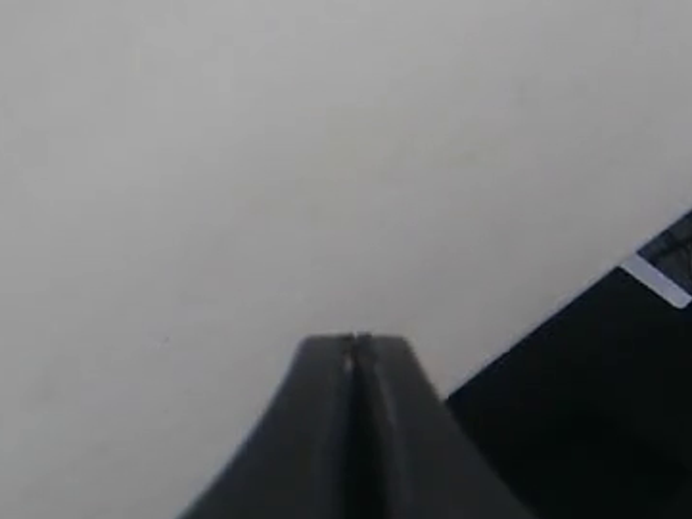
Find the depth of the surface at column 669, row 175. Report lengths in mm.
325mm.
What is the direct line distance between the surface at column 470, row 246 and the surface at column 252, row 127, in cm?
8.1cm.
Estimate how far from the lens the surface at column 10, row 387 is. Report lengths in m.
0.269m.
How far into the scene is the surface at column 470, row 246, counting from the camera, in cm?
30.6cm.
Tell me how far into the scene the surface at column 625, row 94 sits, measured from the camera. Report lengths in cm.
31.6cm.
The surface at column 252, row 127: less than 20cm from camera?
No.
